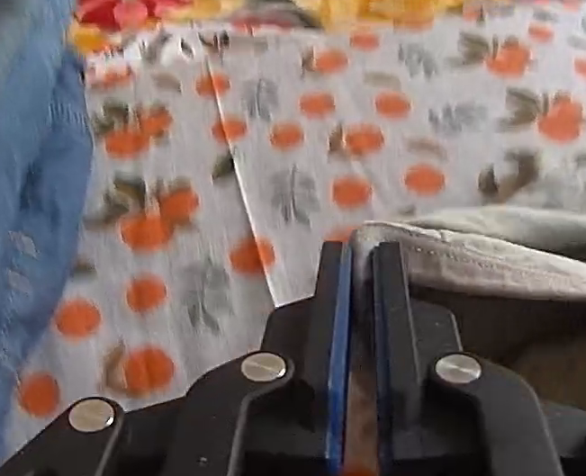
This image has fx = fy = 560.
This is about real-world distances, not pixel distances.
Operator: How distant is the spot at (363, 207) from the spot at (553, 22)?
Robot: approximately 0.241 metres
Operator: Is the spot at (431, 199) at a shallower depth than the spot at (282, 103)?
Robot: yes
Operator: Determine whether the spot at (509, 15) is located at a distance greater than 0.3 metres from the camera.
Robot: yes
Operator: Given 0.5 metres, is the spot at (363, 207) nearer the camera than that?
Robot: yes
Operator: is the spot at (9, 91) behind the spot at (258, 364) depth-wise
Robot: yes
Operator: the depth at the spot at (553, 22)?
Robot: approximately 0.370 metres
